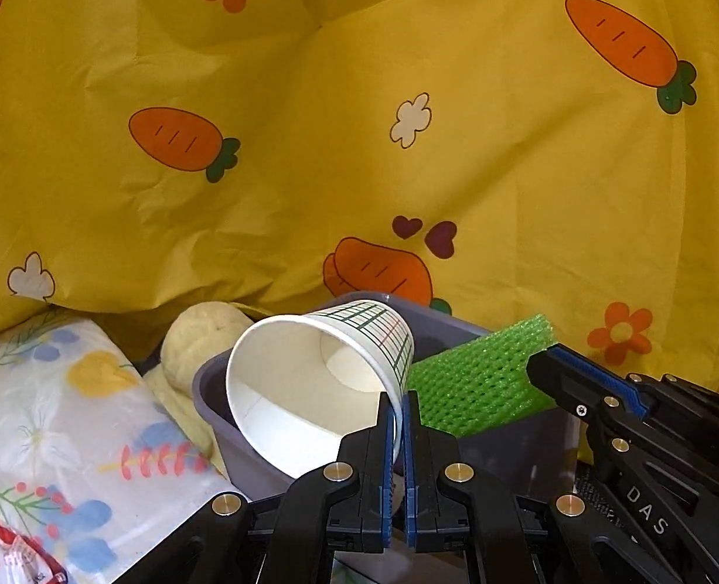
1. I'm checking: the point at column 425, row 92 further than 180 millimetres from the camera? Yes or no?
yes
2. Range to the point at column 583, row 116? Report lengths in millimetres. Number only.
284
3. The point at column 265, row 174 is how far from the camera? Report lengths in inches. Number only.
19.6
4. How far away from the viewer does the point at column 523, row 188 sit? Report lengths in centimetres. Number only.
35.4
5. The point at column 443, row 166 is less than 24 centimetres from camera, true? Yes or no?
no
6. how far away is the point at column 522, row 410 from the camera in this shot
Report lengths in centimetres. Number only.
16.0
